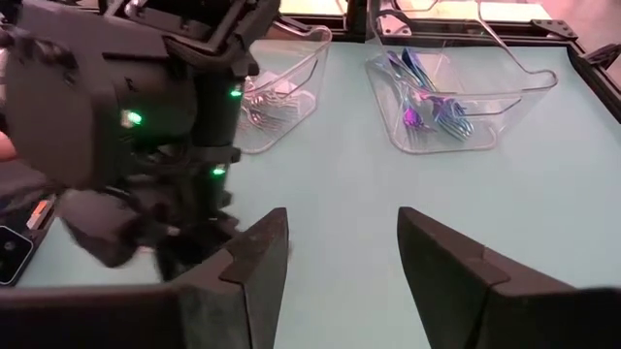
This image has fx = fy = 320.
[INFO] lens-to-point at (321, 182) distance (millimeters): 380
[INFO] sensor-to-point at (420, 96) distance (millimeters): 461
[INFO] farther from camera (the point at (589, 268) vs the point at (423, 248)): point at (589, 268)
